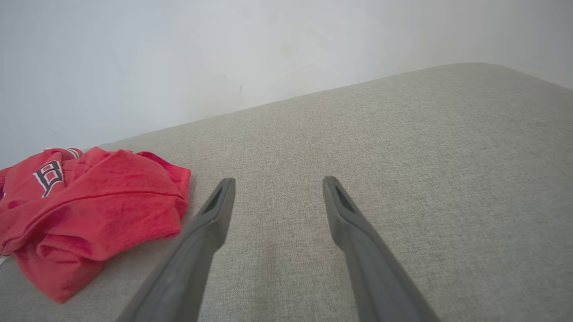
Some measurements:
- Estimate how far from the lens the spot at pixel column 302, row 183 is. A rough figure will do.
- 8 in
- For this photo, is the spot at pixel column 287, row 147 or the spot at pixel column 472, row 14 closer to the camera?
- the spot at pixel column 287, row 147
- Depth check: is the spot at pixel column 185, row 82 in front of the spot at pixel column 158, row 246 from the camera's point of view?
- no
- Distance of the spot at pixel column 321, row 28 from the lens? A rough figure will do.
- 18 in
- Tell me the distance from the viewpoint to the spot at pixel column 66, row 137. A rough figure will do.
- 24 in
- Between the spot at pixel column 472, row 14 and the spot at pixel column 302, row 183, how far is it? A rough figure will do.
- 23 in
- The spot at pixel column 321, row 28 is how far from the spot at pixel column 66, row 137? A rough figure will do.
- 31 in
